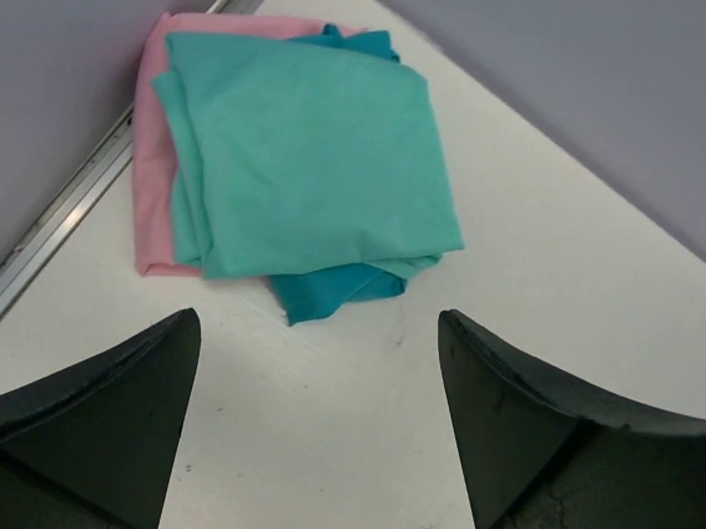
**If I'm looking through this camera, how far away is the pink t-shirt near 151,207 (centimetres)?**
38.3 cm

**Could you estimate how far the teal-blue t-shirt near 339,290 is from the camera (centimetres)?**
39.7 cm

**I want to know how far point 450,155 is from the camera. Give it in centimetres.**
50.4 cm

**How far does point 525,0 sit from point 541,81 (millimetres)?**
91 mm

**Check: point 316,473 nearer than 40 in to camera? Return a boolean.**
true

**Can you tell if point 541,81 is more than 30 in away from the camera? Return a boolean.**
false

